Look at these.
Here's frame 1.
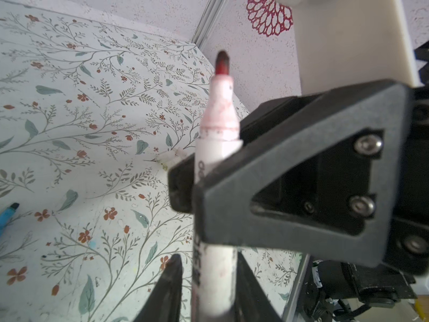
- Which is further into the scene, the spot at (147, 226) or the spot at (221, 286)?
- The spot at (147, 226) lies farther out.
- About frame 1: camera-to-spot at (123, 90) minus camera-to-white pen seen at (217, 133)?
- 31.3 cm farther.
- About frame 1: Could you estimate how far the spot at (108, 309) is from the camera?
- Close to 19.1 cm.
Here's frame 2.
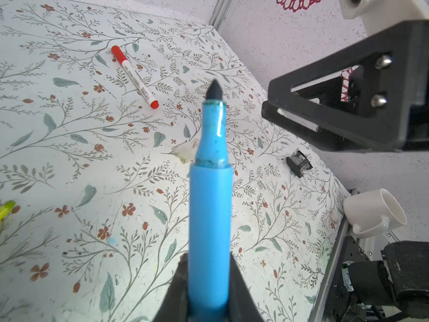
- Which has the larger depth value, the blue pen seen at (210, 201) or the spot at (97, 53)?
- The spot at (97, 53) is farther.
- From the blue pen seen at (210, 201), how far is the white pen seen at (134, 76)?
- Looks like 34.7 cm.
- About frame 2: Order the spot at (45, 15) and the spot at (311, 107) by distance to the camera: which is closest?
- That's the spot at (311, 107).
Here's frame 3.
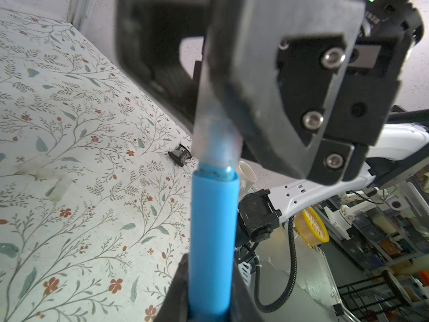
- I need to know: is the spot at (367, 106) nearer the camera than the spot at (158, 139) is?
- yes
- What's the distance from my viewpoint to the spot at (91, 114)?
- About 40.7 cm from the camera.
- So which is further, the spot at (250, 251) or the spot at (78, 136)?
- Farther: the spot at (250, 251)
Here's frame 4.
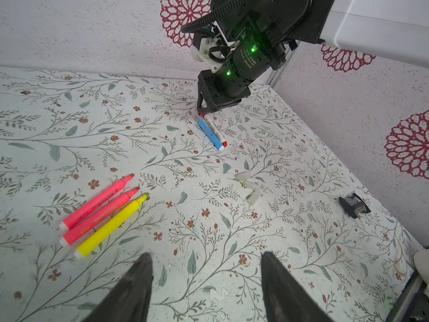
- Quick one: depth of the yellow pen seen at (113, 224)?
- I'd estimate 26.1 cm.
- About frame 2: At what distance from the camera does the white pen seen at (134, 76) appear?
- I'd estimate 32.9 cm.
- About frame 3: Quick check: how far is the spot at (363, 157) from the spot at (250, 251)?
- Roughly 45.7 cm in a straight line.
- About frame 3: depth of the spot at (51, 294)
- 20.6 cm.
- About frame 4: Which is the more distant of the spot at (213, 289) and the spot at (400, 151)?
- The spot at (400, 151) is deeper.
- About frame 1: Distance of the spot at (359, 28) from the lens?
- About 8.2 cm from the camera.
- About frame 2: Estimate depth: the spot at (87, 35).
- Around 33.9 cm.
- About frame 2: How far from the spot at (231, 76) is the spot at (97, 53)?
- Roughly 34.9 cm in a straight line.
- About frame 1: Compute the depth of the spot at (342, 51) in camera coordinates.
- 9.0 cm from the camera.
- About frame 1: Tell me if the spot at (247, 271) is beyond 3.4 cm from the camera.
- yes
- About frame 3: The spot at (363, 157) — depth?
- It's 8.9 cm away.
